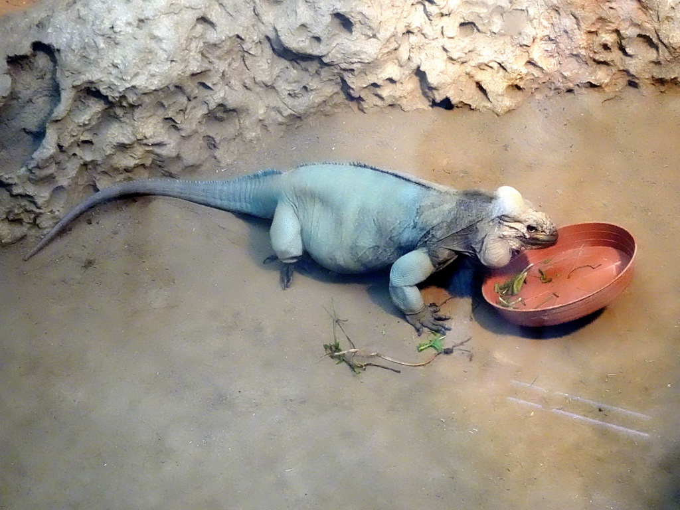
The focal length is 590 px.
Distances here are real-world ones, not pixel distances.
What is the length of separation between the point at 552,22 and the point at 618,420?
370cm

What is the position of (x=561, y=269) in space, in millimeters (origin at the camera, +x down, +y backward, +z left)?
(112, -4375, -1655)

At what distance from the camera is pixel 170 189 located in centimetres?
547

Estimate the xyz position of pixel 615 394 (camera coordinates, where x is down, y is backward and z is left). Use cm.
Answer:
(84, -352, -166)

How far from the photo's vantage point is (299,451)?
355 centimetres

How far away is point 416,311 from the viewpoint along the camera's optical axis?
4.39 m

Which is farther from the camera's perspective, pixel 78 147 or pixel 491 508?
pixel 78 147

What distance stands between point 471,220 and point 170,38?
292 centimetres

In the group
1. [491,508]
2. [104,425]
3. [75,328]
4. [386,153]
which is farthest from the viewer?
[386,153]

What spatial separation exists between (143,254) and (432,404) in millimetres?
2885

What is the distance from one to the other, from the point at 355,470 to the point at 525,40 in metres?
4.15

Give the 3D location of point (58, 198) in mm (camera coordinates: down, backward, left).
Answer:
(-505, -5273, 2533)

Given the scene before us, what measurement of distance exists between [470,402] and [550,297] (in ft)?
3.44

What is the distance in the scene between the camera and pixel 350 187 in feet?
15.5

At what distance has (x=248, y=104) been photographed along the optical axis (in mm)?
5629

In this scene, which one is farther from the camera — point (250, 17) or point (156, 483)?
point (250, 17)

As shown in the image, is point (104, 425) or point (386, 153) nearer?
point (104, 425)

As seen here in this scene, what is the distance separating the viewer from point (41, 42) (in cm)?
472

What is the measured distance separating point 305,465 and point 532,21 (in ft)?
14.3

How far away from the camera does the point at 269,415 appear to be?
381 centimetres

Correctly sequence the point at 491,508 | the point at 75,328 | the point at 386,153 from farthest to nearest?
1. the point at 386,153
2. the point at 75,328
3. the point at 491,508

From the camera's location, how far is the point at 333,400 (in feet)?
12.7

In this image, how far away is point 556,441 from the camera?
334 centimetres
